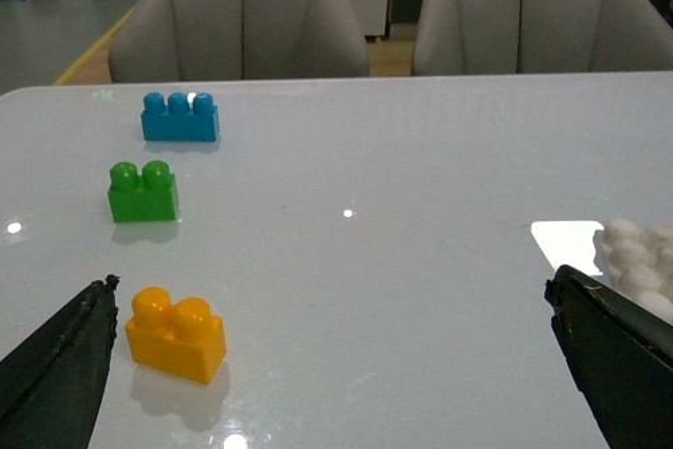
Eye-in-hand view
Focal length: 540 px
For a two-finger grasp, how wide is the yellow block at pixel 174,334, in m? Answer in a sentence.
Side to side, the width of the yellow block at pixel 174,334 is about 0.072 m.
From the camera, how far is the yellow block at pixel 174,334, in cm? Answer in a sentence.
The distance from the camera to the yellow block at pixel 174,334 is 36.9 cm.
